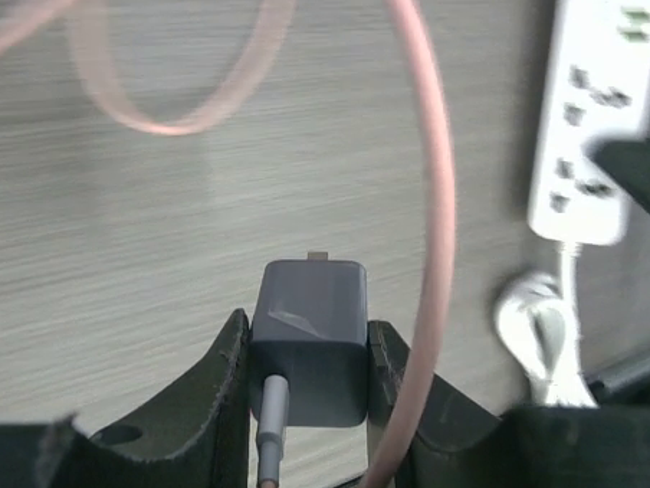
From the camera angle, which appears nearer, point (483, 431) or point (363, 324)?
point (483, 431)

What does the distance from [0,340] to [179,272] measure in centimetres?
7.5

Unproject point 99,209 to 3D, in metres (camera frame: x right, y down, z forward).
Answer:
(-0.091, -0.014, 0.229)

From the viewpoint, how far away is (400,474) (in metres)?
0.072

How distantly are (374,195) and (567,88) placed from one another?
12.4 centimetres

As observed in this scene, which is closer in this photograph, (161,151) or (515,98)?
(161,151)

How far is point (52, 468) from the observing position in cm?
3.3

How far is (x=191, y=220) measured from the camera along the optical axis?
249 millimetres

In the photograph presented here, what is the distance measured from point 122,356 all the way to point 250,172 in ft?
0.328

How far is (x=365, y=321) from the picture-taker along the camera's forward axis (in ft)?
0.432

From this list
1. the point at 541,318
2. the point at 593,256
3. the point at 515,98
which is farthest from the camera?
the point at 593,256

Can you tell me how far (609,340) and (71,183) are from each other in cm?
40.5

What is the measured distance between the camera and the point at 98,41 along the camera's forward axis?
0.698 ft

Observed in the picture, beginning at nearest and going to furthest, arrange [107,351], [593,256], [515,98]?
[107,351] < [515,98] < [593,256]

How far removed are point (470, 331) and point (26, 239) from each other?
25.9 centimetres

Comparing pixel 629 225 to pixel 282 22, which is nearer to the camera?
pixel 282 22

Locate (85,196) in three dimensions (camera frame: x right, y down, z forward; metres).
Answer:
(-0.095, -0.019, 0.225)

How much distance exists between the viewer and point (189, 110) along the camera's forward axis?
236 mm

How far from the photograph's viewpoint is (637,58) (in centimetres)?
29.5

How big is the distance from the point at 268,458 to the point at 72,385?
167 mm

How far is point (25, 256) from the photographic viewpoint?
22.0 centimetres

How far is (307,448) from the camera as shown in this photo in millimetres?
318

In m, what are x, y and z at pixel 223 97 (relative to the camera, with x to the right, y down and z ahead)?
(-0.043, -0.062, 0.241)
